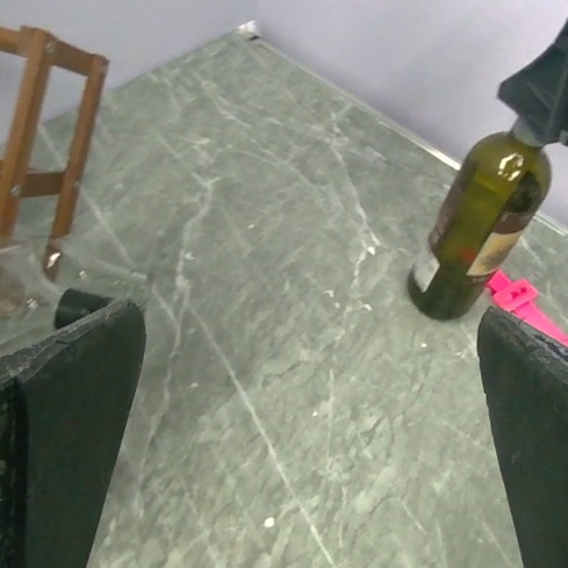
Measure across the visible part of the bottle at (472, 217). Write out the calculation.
Real size ≈ 7.2 cm
Edges: (444, 201), (516, 242)
Apparent size = √((516 - 444)² + (242 - 201)²) = 83 px
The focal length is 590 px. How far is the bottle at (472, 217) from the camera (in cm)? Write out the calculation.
Depth = focal length · real size / apparent size = 590 · 7.2 / 83 = 51.2 cm
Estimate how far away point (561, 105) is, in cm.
37.2
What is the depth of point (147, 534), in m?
0.433
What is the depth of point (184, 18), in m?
0.775
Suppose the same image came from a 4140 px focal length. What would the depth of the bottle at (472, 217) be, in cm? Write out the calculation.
Depth = focal length · real size / apparent size = 4140 · 7.2 / 83 = 359.1 cm
